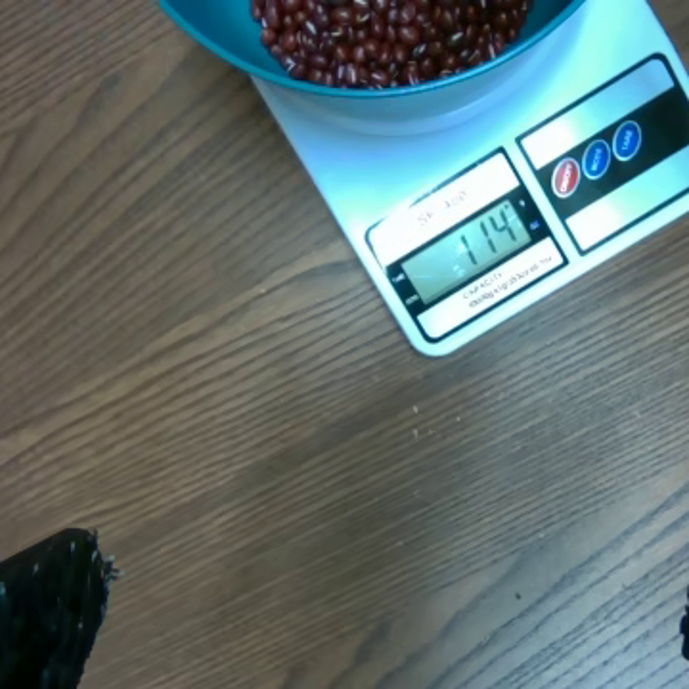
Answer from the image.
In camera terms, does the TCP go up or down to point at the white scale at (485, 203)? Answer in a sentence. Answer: In my own camera frame, to point at the white scale I have to go up.
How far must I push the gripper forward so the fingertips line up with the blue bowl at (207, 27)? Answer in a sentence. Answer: Looking down the gripper's axis, the fingertips are behind the blue bowl by 14.8 centimetres.
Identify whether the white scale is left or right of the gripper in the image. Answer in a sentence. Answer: The side of the gripper that the white scale is on is the right.
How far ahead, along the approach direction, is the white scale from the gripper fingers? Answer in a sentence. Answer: Moving straight along its axis, the tool tip reaches the level of the white scale after 18.6 centimetres.
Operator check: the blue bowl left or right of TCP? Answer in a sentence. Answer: To grasp the blue bowl, the jaws have to slide left.
